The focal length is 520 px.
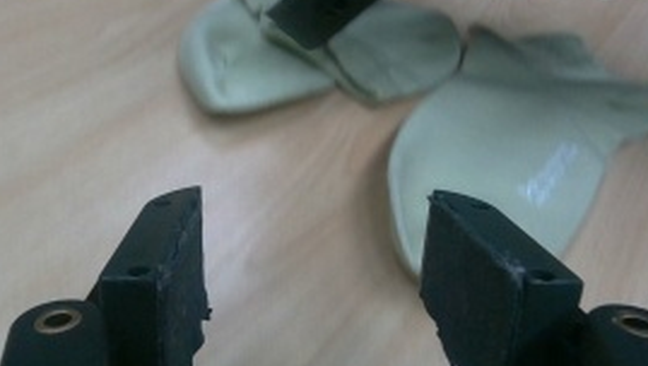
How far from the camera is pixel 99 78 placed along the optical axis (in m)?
0.211

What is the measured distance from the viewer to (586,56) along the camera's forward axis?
29.2cm

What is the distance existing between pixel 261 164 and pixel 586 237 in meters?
0.127

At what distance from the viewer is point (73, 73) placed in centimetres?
20.9

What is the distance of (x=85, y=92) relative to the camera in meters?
0.203

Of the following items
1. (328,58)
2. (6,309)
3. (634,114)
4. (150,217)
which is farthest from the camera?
(634,114)

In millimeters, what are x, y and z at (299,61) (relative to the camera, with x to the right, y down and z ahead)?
(-11, -54, 235)

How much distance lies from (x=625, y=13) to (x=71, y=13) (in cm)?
33.0

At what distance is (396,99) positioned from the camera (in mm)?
243

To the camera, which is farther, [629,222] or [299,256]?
[629,222]

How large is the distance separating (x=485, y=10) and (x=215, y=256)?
0.236 m

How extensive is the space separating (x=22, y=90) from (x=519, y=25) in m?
0.263

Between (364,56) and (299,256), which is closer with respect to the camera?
(299,256)

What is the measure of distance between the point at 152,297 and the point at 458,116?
193 mm

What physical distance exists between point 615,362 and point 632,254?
0.166 m

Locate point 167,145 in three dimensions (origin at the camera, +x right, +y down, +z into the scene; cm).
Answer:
(-5.9, -1.4, 19.3)

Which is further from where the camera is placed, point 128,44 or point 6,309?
point 128,44

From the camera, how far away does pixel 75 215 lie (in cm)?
16.4

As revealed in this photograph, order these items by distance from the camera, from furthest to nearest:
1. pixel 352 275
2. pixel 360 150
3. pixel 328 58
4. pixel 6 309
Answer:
1. pixel 328 58
2. pixel 360 150
3. pixel 352 275
4. pixel 6 309

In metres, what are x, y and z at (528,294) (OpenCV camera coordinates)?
(0.028, 0.015, 0.074)

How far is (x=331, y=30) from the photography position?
20.8 centimetres

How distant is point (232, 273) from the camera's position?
0.163m

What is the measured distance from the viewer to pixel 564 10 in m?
0.342
